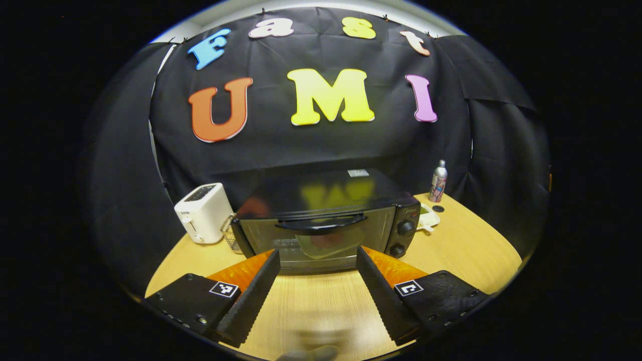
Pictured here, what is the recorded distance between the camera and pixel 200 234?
342mm

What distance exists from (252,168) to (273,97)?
1.065 feet

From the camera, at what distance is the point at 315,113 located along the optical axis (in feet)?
1.815

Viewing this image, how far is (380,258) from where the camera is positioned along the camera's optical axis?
0.373ft

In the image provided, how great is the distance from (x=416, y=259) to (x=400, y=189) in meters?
0.200

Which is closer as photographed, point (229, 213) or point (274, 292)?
point (274, 292)

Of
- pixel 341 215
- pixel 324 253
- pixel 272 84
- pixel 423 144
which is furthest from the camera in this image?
pixel 423 144

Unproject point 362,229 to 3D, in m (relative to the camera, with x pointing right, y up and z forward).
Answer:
(0.067, -0.082, 0.238)

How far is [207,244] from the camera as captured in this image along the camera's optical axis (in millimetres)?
368

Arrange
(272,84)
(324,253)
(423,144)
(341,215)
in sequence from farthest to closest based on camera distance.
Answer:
1. (423,144)
2. (272,84)
3. (324,253)
4. (341,215)

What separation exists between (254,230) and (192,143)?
571mm

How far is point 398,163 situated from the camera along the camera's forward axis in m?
0.623

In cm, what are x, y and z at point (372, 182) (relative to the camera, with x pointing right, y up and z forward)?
(10.6, 0.3, 31.3)

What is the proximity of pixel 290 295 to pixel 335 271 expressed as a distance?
114 mm

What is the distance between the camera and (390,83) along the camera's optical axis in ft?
1.740

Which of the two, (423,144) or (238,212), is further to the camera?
(423,144)

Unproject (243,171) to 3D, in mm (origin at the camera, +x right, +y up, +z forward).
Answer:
(-294, 54, 564)

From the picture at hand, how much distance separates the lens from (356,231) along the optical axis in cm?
24.0

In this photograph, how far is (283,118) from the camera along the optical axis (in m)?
0.542

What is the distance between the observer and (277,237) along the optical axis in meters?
0.237

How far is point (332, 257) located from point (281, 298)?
14.4 cm

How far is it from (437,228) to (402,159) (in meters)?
0.374

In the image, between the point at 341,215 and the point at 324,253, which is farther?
the point at 324,253
